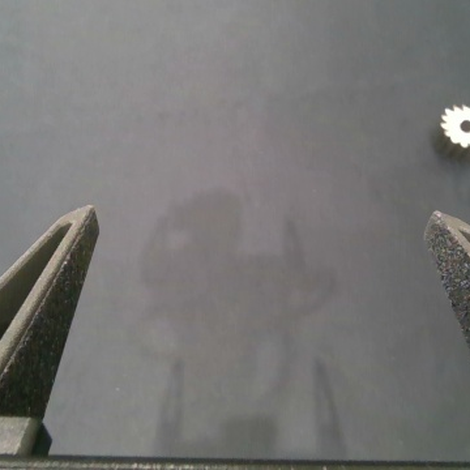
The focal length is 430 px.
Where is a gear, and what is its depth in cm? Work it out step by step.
Pixel: (466, 124)
Opposite edges: (467, 107), (467, 154)
Size in pixels = 154 - 107 = 47 px
True size: about 4.3 cm
Distance from the camera = focal length * true size / size in pixels = 430 * 4.3 / 47 = 39.3 cm
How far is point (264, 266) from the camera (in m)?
0.351
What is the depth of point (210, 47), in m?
0.437
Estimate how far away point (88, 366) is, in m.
0.326
